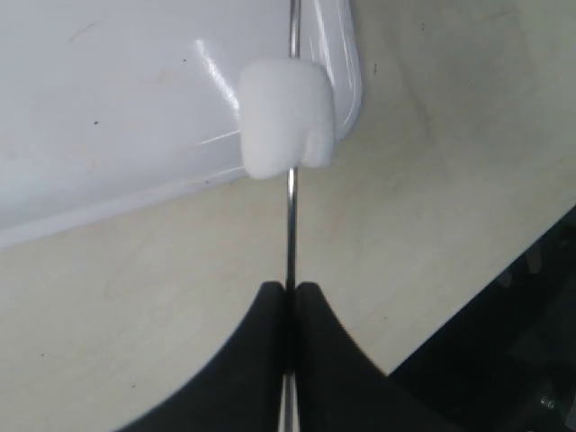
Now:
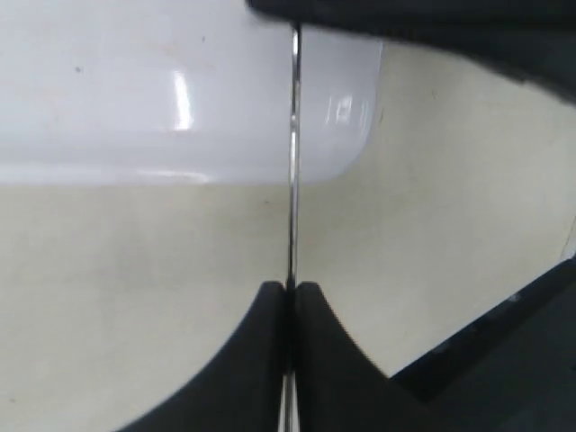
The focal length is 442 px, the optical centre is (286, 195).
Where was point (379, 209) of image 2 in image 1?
[397, 156]
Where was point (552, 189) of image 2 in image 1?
out of view
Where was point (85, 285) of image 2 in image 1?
[153, 288]
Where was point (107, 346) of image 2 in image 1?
[186, 331]
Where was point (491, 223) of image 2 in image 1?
[533, 133]
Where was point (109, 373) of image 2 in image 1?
[194, 351]
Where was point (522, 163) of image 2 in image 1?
[551, 62]
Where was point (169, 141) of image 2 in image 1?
[181, 157]
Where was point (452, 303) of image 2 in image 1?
[511, 223]
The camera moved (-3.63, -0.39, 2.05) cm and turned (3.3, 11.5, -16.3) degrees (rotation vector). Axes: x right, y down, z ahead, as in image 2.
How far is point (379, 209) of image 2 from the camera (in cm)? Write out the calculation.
Same point in image 1: (397, 156)
Lens distortion: small
Corrected for the turn = (397, 156) rotated by (-3.3, -11.5, 16.3) degrees = (310, 201)
Disparity in x = 310 - 379 = -69 px
Pixels from centre = 310 - 286 = 24 px
Depth = (focal length * move right - pixels from centre * move ahead) / disparity = (442 * (-3.63) - 24 * 2.05) / (-69) = (-1604.46 - 49.2) / (-69) = -1653.66 / (-69) = 24.0 cm
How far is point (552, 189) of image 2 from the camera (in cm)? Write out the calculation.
Same point in image 1: out of view, so can't triangulate
Depth by eye ~ 34.9 cm
